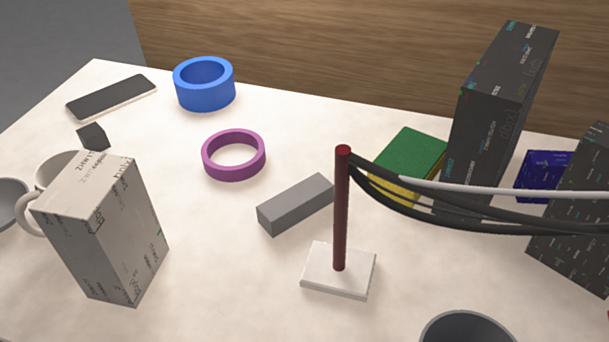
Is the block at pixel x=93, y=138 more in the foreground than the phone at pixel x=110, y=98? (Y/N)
Y.

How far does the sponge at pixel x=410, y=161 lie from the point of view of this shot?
0.626 metres.

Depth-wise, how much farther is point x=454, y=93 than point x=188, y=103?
0.122 metres.

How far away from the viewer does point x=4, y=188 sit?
0.645 metres.

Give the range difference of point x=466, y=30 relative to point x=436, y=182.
0.398 metres.

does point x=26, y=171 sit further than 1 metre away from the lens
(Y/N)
N.

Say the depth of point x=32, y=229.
0.551 metres.

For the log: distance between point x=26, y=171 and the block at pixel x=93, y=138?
0.109 metres.

